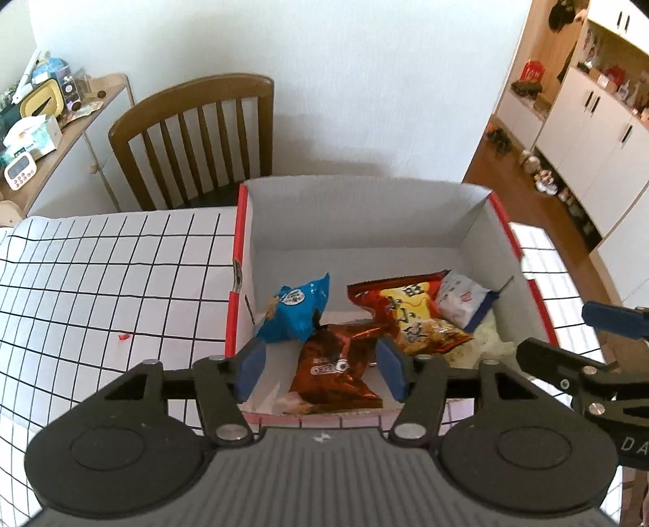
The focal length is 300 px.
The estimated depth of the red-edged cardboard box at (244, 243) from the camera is 25 cm.
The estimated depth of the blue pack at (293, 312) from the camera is 27 cm.
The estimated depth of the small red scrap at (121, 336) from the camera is 29 cm.
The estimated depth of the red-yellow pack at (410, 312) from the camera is 26 cm.
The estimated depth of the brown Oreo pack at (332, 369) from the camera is 24 cm.
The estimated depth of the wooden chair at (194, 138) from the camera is 76 cm.
